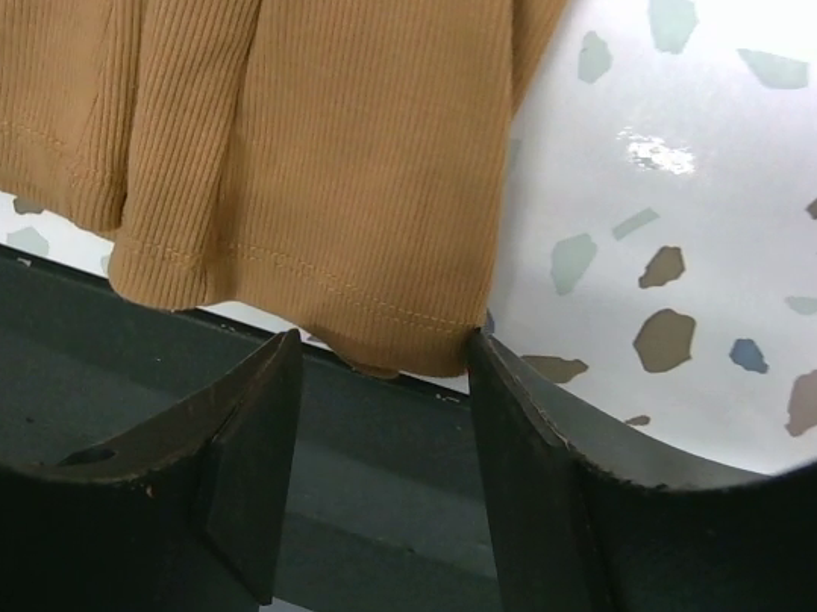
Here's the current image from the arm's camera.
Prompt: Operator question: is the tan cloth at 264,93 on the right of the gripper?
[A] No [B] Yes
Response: [A]

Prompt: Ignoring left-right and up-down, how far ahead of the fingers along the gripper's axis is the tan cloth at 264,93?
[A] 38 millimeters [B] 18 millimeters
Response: [A]

